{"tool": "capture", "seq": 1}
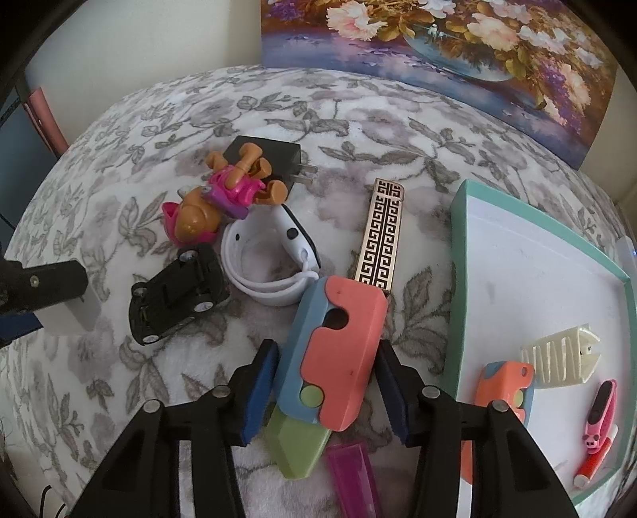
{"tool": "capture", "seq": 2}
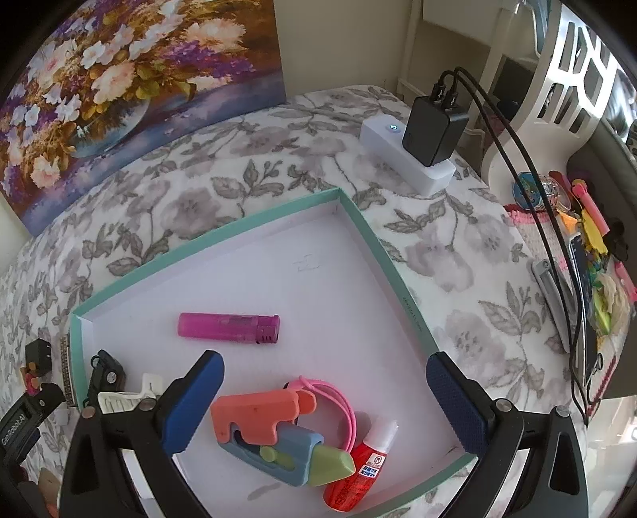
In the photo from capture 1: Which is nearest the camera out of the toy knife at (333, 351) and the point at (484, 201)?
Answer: the toy knife at (333, 351)
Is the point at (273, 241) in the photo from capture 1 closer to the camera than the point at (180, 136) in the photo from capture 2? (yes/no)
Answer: yes
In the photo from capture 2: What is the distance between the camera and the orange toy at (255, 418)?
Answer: 4.6 inches
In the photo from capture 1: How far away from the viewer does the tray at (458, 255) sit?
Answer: 4.9 inches
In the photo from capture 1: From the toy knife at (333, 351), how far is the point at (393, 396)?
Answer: 1.3 inches
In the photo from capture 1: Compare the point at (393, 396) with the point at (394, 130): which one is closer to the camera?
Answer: the point at (393, 396)
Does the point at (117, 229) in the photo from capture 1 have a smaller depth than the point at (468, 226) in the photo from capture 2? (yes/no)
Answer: yes
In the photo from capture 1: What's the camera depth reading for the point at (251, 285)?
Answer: 4.6 inches
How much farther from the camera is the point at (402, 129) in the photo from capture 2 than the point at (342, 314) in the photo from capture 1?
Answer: 4.8 inches
